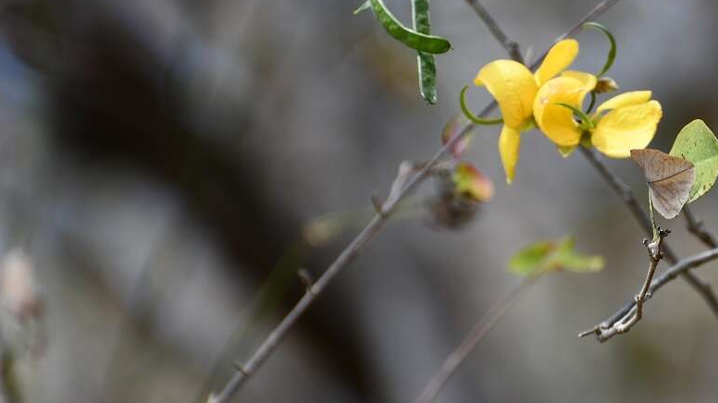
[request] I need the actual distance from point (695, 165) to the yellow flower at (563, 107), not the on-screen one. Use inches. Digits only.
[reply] 1.1
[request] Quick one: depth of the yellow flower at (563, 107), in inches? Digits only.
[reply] 7.7
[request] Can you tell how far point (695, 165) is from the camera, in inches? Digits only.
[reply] 7.1
